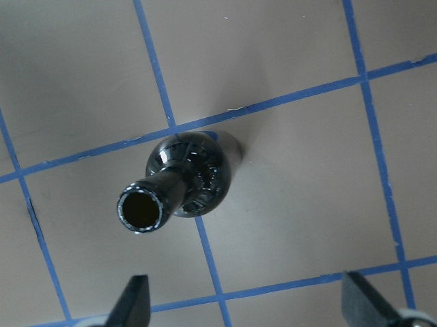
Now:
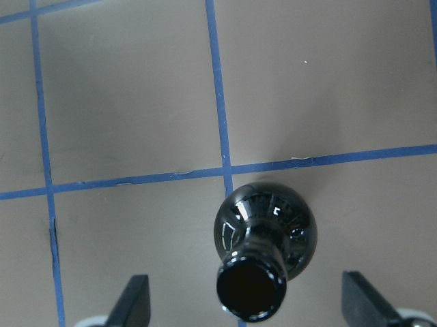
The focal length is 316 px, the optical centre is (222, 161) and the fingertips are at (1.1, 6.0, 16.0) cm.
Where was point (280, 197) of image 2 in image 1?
[197, 144]
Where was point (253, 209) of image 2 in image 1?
[172, 155]
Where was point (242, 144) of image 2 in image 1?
[183, 104]
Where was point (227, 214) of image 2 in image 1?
[152, 163]
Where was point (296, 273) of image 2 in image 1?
[217, 201]
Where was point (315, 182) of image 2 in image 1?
[251, 128]
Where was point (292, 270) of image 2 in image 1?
[214, 198]
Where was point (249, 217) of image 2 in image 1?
[167, 161]
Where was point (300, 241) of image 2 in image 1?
[215, 177]
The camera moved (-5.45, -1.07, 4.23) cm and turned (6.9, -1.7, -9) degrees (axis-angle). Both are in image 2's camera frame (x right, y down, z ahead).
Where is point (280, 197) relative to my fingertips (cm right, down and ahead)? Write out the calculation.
Same point in image 1: (197, 144)
Lens distortion: small
With the camera's turn undone = (197, 144) rotated by (-6.9, 1.7, 9) degrees = (206, 179)
Shift in x = 206 - 280 = -74 px
Pixels from centre = 206 - 222 = -16 px
Depth = (focal length * move right - pixels from centre * move ahead) / shift = (316 * (-5.45) - (-16) * 4.23) / (-74) = (-1722.2 - (-67.68)) / (-74) = -1654.52 / (-74) = 22.4 cm
Right of the camera = (x - centre x) * depth / focal length = (280 - 222) * 22.4 / 316 = 4.1 cm
Down from the camera = (y - centre y) * depth / focal length = (197 - 161) * 22.4 / 316 = 2.6 cm
Offset = (right, down, depth) - fingertips = (4.1, 2.6, 22.4) - (1.1, 6.0, 16.0) = (3.0, -3.4, 6.4) cm
Between the fingers? no
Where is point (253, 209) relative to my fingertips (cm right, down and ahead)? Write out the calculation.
Same point in image 1: (172, 155)
Lens distortion: small
With the camera's turn undone = (172, 155) rotated by (-6.9, 1.7, 9) degrees = (180, 186)
Shift in x = 180 - 253 = -73 px
Pixels from centre = 180 - 222 = -42 px
Depth = (focal length * move right - pixels from centre * move ahead) / shift = (316 * (-5.45) - (-42) * 4.23) / (-73) = (-1722.2 - (-177.66)) / (-73) = -1544.54 / (-73) = 21.2 cm
Right of the camera = (x - centre x) * depth / focal length = (253 - 222) * 21.2 / 316 = 2.1 cm
Down from the camera = (y - centre y) * depth / focal length = (209 - 161) * 21.2 / 316 = 3.2 cm
Offset = (right, down, depth) - fingertips = (2.1, 3.2, 21.2) - (1.1, 6.0, 16.0) = (1.0, -2.8, 5.2) cm
Between the fingers? no
